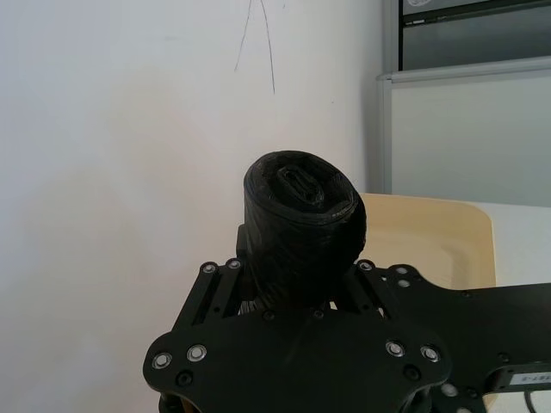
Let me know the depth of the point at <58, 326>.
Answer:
20.1 centimeters
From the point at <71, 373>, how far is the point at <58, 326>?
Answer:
3.4 centimeters
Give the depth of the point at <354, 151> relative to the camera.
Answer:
87.6 centimeters
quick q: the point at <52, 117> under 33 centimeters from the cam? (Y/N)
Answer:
Y
